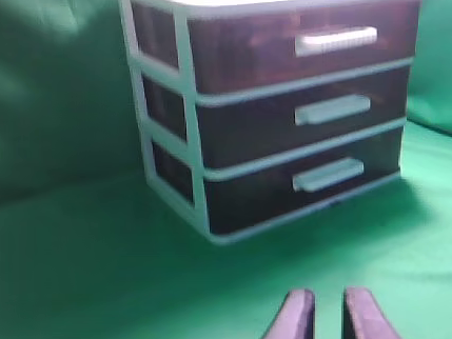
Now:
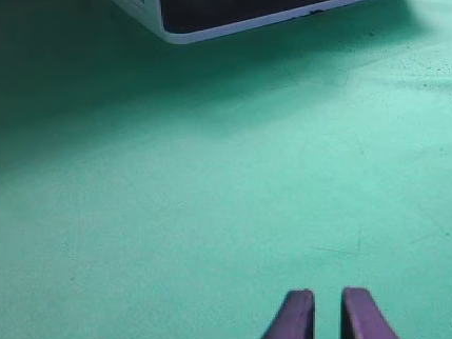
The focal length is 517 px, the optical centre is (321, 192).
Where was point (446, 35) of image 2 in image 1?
[447, 221]
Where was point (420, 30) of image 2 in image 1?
[424, 217]
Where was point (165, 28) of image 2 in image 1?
[211, 231]
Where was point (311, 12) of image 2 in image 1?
[331, 204]
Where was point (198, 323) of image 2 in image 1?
out of view
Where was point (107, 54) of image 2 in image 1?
[163, 258]
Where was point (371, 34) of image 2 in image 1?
[383, 223]
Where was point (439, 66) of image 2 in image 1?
[443, 256]
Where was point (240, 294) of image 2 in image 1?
out of view
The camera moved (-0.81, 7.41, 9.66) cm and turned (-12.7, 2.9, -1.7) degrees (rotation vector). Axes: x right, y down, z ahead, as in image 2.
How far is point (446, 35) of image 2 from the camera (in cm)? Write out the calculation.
Same point in image 1: (447, 221)
Lens distortion: small
Corrected for the turn = (447, 221) rotated by (12.7, -2.9, 1.7) degrees = (422, 109)
Disparity in y = 109 − 35 = 74 px
Pixels from centre = 109 − 192 = -83 px
Depth = (focal length × move down − pixels from centre × move ahead) / disparity = (517 × 7.41 − (-83) × 9.66) / 74 = (3830.97 − (-801.78)) / 74 = 4632.75 / 74 = 62.6 cm
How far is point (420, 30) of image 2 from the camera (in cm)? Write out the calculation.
Same point in image 1: (424, 217)
Lens distortion: small
Corrected for the turn = (424, 217) rotated by (12.7, -2.9, 1.7) degrees = (399, 104)
Disparity in y = 104 − 30 = 74 px
Pixels from centre = 104 − 192 = -88 px
Depth = (focal length × move down − pixels from centre × move ahead) / disparity = (517 × 7.41 − (-88) × 9.66) / 74 = (3830.97 − (-850.08)) / 74 = 4681.05 / 74 = 63.3 cm
